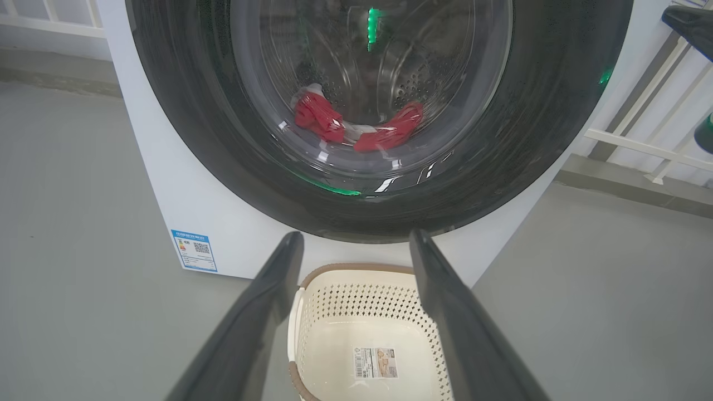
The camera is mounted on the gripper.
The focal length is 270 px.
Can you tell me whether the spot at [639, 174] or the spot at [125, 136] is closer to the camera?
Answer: the spot at [125, 136]
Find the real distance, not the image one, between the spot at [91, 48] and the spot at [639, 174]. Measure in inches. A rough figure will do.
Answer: 92 inches
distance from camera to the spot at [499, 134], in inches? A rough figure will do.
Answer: 12 inches
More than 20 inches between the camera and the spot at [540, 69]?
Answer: nope
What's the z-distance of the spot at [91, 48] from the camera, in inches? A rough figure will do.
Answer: 41 inches
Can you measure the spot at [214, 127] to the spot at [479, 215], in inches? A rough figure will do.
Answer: 14 inches
